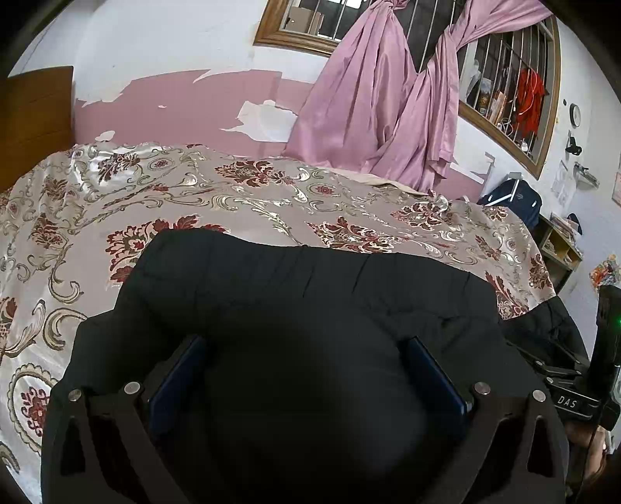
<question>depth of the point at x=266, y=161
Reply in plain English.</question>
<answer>23.0 inches.</answer>
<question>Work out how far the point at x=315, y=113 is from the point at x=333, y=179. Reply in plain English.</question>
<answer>They're about 14.0 inches apart.</answer>
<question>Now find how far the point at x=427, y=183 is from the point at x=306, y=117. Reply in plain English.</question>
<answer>About 22.3 inches, straight-line.</answer>
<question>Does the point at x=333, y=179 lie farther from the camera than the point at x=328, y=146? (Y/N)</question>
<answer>N.</answer>
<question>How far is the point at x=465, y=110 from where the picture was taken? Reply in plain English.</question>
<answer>Maybe 28.6 inches.</answer>
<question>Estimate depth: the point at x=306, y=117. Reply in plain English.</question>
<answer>Estimated at 29.5 inches.</answer>
